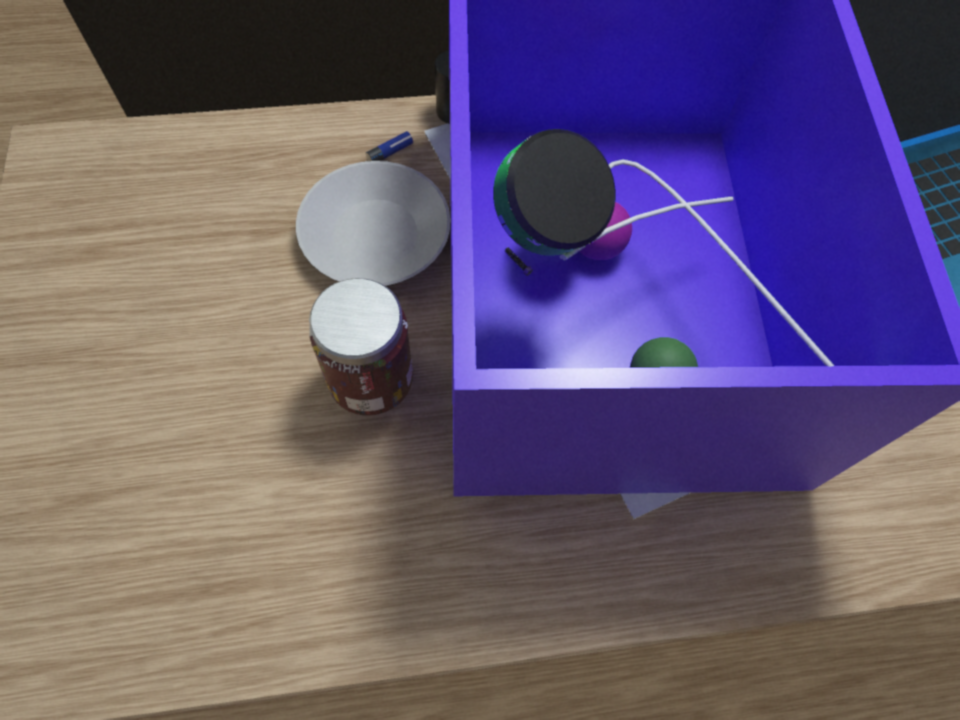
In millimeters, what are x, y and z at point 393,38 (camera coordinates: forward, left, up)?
(1047, 125, 465)

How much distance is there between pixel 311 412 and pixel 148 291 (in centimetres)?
20.0

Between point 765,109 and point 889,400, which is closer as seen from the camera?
point 889,400

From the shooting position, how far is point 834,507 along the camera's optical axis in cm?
60.3

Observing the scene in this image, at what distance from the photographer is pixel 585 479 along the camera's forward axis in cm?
55.9

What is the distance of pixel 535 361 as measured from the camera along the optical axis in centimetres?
64.6

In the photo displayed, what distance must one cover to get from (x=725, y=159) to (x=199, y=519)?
0.613m

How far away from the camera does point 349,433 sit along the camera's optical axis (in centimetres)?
61.6

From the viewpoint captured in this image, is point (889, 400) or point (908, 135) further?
point (908, 135)

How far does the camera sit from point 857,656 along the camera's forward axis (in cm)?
140.9

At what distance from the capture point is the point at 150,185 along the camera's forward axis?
72.2 cm

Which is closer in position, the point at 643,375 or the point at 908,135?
the point at 643,375

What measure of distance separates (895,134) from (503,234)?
33.8 cm

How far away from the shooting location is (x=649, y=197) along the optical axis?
730mm

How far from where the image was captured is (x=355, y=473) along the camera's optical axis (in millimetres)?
601

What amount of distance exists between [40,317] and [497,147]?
0.464 m

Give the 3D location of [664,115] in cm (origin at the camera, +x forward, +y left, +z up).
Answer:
(74.5, -19.0, 25.2)
